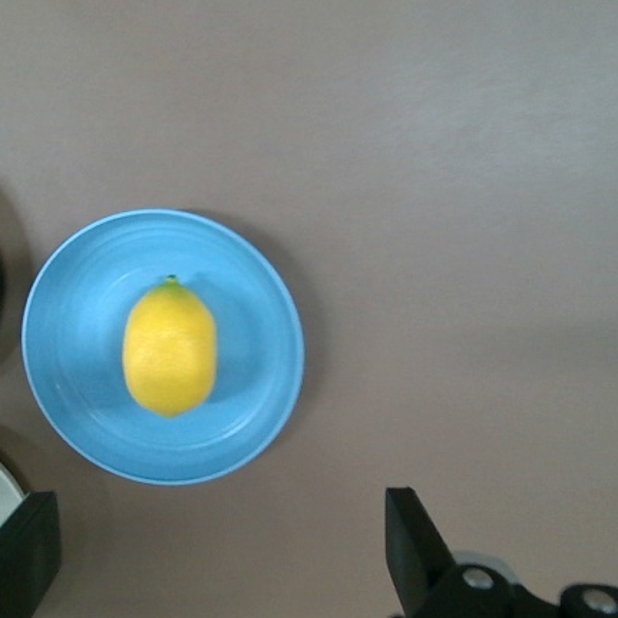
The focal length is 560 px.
Operator: Which way, left or right, is the wrong direction to pan the camera to centre the lemon?
(a) left
(b) right
Robot: (b)
Operator: Is a small leftward camera yaw a good way to centre the blue plate located at (86, 291)?
(a) yes
(b) no
Robot: (a)
Operator: Which half of the photo should I crop off to keep the blue plate located at (86, 291), left or right?
(a) right
(b) left
Robot: (a)
Operator: Compared with panning right, does panning the camera left carry less or more chance of the lemon blocking the middle of the view?
(a) more
(b) less
Robot: (a)
